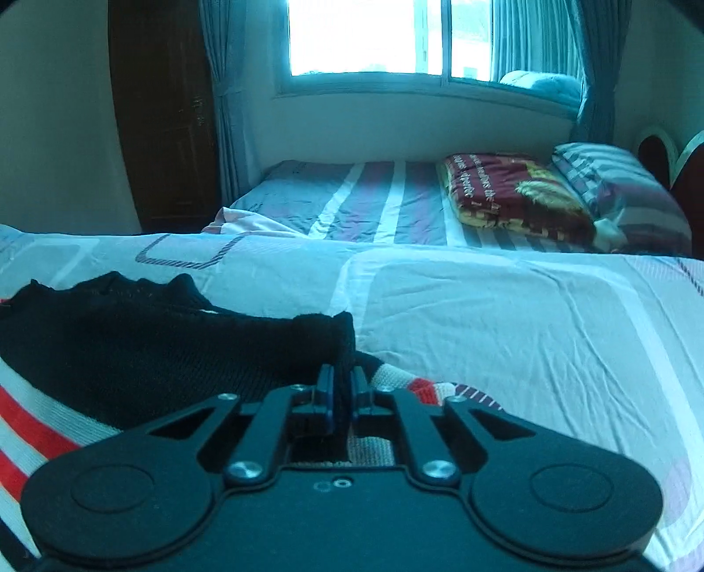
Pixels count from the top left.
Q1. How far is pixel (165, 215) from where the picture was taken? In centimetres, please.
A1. about 181.5 centimetres

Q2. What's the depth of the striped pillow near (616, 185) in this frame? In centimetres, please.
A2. about 81.0 centimetres

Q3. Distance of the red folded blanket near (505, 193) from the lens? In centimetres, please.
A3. about 90.7 centimetres

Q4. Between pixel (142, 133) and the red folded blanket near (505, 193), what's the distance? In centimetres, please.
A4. about 199.2 centimetres

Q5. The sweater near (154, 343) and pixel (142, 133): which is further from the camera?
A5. pixel (142, 133)

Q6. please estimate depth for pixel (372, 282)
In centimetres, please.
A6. about 23.7 centimetres

